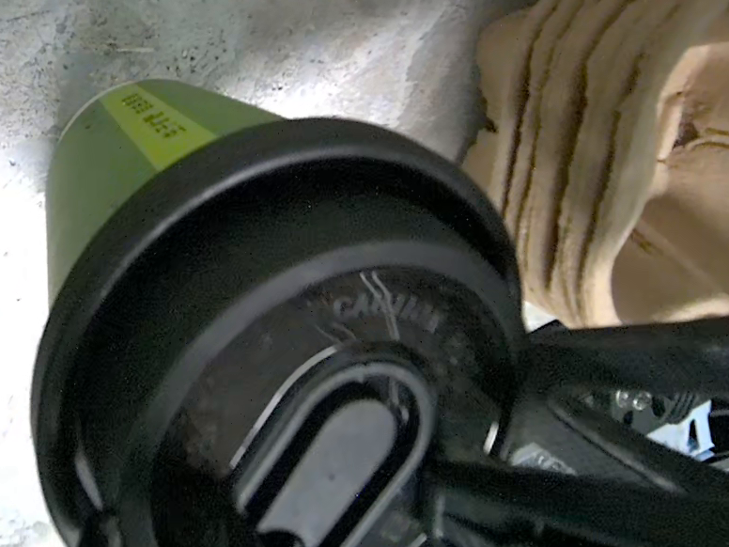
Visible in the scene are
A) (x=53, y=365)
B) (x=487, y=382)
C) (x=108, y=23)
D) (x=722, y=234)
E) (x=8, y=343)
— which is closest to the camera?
(x=53, y=365)

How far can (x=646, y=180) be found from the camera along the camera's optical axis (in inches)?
7.24

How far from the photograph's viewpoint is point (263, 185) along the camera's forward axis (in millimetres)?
94

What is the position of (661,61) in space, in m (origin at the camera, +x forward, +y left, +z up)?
(0.168, -0.064, 0.046)

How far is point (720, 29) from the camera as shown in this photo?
0.193 meters

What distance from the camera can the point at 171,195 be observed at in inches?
3.34

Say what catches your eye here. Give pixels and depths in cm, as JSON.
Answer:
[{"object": "black sip lid", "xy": [282, 282], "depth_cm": 8.5}]

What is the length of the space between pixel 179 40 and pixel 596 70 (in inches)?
4.28

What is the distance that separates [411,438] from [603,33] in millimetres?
118

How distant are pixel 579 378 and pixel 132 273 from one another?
0.083 m

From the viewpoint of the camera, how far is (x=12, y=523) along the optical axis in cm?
22.1

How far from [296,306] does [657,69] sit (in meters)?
0.118

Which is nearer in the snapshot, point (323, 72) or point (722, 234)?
point (323, 72)

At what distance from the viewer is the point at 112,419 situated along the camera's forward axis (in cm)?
8.4

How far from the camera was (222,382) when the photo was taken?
0.087 meters

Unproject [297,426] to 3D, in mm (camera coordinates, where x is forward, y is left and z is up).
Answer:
(93, 10, -20)

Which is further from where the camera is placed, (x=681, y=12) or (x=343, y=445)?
(x=681, y=12)

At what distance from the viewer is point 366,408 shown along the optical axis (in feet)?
0.328
